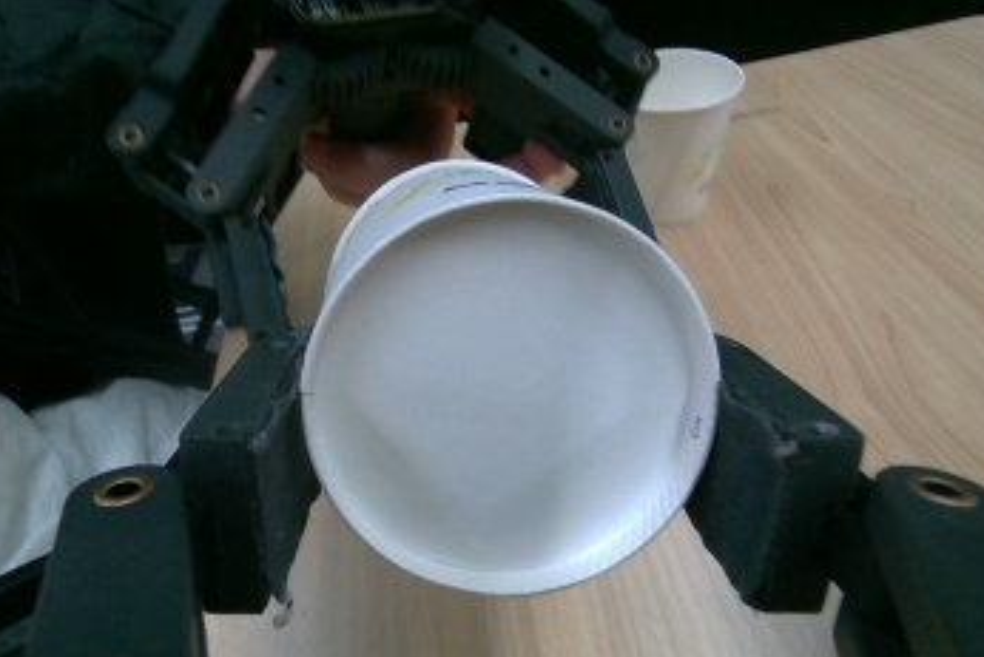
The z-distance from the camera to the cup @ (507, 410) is 8 centimeters.
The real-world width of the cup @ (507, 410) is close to 5 centimeters.
